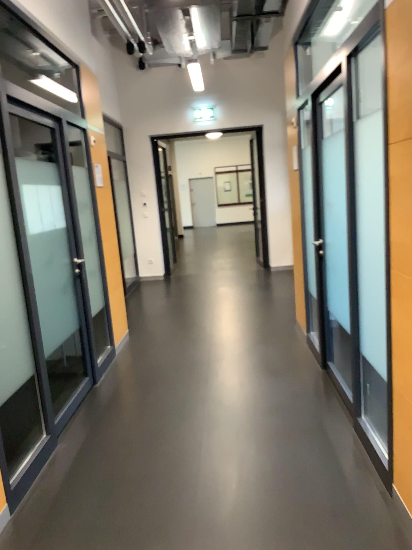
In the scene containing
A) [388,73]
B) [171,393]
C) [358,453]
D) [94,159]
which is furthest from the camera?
[94,159]

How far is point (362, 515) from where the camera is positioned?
2029mm

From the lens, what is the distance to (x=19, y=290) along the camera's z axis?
2.52 metres

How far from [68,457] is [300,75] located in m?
3.46

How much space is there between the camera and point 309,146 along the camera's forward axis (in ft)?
11.1

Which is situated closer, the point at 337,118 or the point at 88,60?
the point at 337,118

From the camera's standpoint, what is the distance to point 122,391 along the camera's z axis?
139 inches

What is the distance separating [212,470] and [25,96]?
93.2 inches

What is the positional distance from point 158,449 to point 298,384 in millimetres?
1197

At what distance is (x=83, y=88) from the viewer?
3938 millimetres

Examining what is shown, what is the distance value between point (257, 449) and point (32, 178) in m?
2.25

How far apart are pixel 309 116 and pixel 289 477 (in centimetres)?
240

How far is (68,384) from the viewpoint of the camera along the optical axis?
11.0 feet

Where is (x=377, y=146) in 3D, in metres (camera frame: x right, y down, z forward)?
(0.72, -0.54, 1.95)

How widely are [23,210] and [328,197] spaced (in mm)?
2029

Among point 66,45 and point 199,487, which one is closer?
point 199,487

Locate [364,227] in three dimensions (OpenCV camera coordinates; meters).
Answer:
(0.76, -0.22, 2.22)

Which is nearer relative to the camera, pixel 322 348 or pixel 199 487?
pixel 199 487

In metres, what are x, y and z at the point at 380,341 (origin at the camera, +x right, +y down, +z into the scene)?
(0.78, 0.31, 2.08)

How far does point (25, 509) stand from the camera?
87.9 inches

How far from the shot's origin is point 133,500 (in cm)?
225

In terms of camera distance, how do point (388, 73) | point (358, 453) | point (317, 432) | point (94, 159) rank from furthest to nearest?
1. point (94, 159)
2. point (317, 432)
3. point (358, 453)
4. point (388, 73)

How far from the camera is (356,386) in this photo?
9.08 ft
